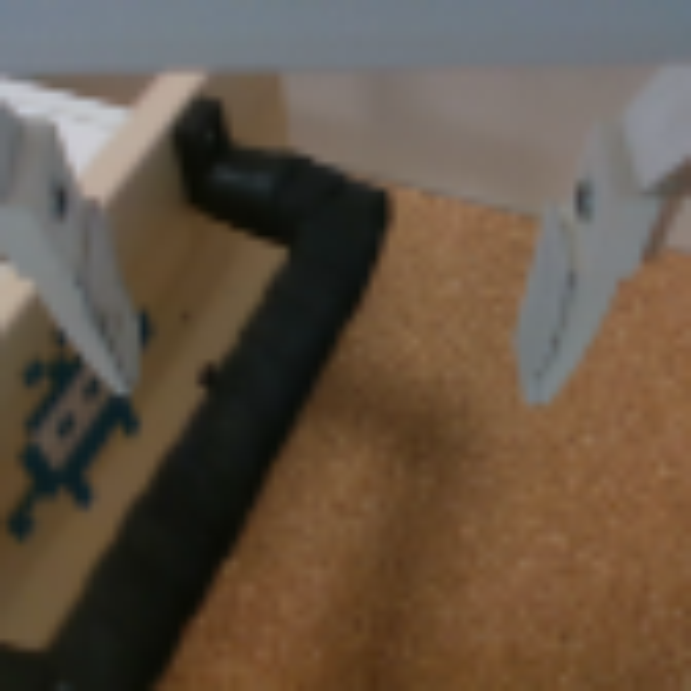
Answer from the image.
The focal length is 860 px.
[INFO] camera-to-point (226, 456) distance: 24.2 cm
[INFO] point (497, 423) camera distance: 42.6 cm
[INFO] point-to-point distance point (102, 505)–point (357, 168): 27.4 cm
[INFO] less depth (point (357, 135) vs point (102, 505)): point (102, 505)
[INFO] measured depth of point (143, 176): 29.3 cm
[INFO] viewer distance to point (357, 168): 52.7 cm
[INFO] range to point (612, 324): 45.6 cm
[INFO] point (497, 423)–point (143, 176) distance: 21.6 cm
